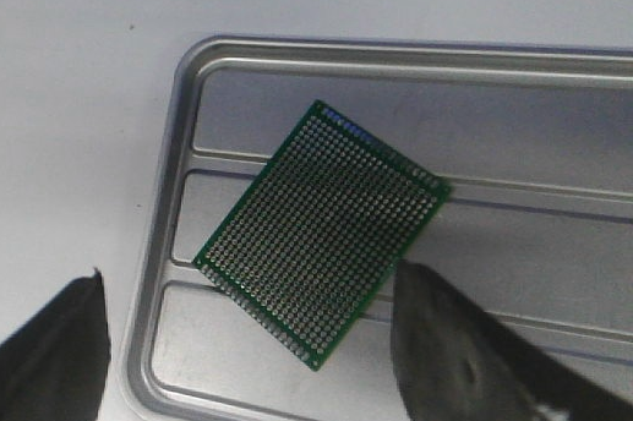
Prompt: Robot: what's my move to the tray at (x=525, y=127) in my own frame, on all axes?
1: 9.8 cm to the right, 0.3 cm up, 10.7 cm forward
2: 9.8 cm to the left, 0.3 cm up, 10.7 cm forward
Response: 1: 9.8 cm to the right, 0.3 cm up, 10.7 cm forward

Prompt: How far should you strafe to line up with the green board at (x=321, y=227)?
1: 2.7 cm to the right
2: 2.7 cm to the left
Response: 1: 2.7 cm to the right

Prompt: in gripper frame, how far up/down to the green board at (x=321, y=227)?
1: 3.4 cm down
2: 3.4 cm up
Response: 1: 3.4 cm down

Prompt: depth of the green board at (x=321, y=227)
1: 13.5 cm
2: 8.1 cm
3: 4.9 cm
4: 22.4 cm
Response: 4: 22.4 cm

